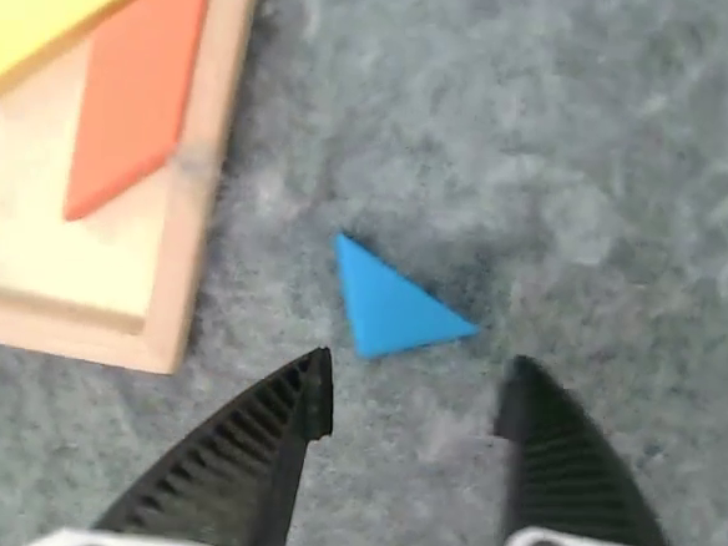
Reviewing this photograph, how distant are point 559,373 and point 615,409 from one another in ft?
0.07

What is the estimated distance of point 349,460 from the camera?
166 mm

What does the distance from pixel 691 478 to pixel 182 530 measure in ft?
0.52

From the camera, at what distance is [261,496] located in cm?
8.5

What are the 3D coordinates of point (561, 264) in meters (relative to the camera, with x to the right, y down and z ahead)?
(0.057, -0.002, 0.161)

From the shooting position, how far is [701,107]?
156 mm

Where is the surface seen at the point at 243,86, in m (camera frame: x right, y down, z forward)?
(-0.032, -0.050, 0.153)

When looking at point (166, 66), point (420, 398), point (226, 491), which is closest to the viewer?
point (226, 491)

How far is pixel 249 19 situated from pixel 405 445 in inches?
4.93

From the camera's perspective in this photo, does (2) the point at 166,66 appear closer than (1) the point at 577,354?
Yes

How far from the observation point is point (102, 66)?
0.14 metres

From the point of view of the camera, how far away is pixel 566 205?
158 mm

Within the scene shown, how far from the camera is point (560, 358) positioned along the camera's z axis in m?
0.16

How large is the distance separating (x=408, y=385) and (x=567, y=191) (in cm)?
7.2

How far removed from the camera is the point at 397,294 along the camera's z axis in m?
0.15

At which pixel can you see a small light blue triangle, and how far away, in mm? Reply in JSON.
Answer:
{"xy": [389, 307], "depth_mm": 153}

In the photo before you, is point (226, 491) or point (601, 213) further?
point (601, 213)

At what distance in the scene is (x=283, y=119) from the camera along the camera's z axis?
0.15m
